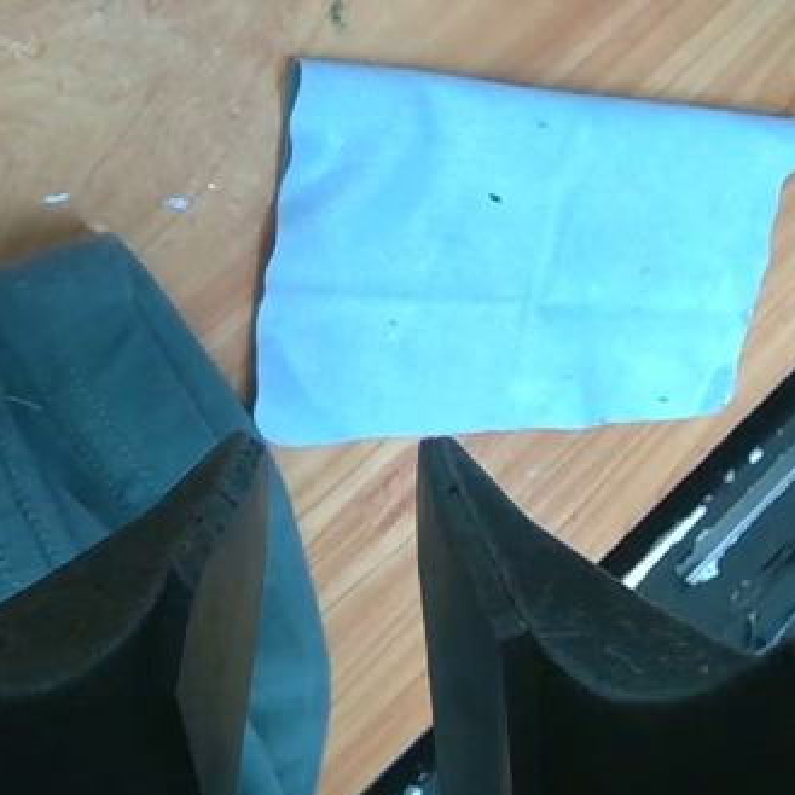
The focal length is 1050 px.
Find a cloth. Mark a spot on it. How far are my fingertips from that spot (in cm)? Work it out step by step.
Where the fingertips would meet: at (335, 450), depth ~ 14.9 cm
Cloth: at (515, 267), depth ~ 22.1 cm
Forward = object depth - fingertip depth = 22.1 - 14.9 = 7.2 cm
Right of the fingertips ~ 3.8 cm
Down from the fingertips ~ -3.0 cm
Total distance = sqrt(forward**2 + right**2 + down**2) = sqrt(7.2**2 + 3.8**2 + (-3.0)**2) = 8.7 cm
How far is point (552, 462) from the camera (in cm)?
24.7
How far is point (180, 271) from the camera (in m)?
0.19
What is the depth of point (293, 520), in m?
0.21
